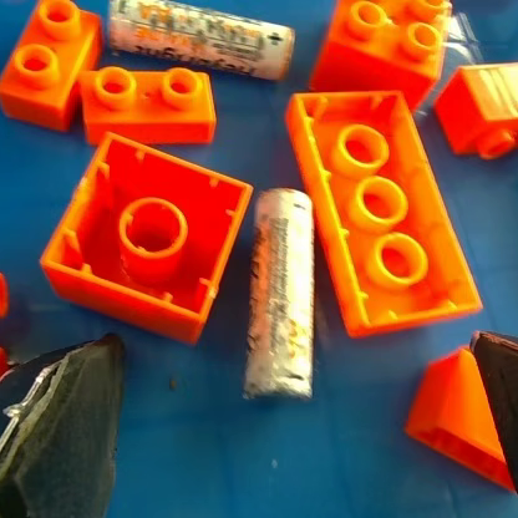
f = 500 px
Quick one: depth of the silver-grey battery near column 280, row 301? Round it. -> 0.10 m.
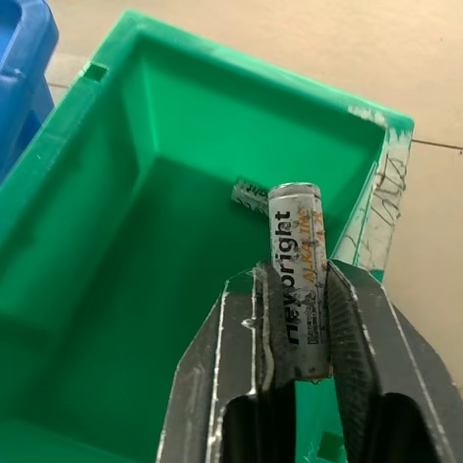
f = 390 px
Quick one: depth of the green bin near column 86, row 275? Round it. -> 0.17 m.
